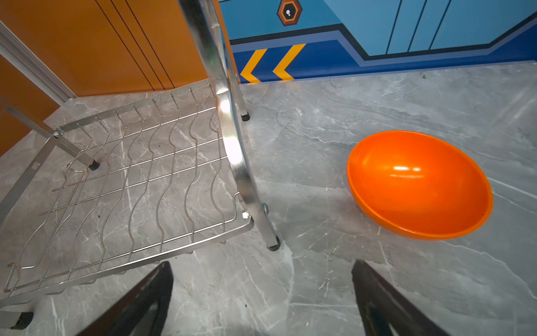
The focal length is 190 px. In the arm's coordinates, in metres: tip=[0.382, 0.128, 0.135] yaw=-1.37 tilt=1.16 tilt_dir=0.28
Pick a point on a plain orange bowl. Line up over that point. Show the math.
Plain orange bowl: at (418, 183)
Spot straight below the gripper: (284, 299)
Offset right in the picture ≈ 0.160 m
Offset up in the picture ≈ 0.094 m
Picture right, in the arm's axes = (cos(yaw), sin(yaw)) = (cos(-1.37), sin(-1.37)) = (0.199, -0.980)
Picture up, in the arm's axes = (-sin(yaw), cos(yaw)) = (0.980, 0.199)
Move = offset right × picture right + offset up × picture up = 0.160 × (0.199, -0.980) + 0.094 × (0.980, 0.199) = (0.124, -0.138) m
Goal = tip + move = (0.382, 0.128) + (0.124, -0.138) = (0.506, -0.010) m
Length of the move = √(0.124² + (-0.138)²) = 0.186 m
Lined up before the move (within 0.02 m)? 0.186 ≥ 0.02, so no
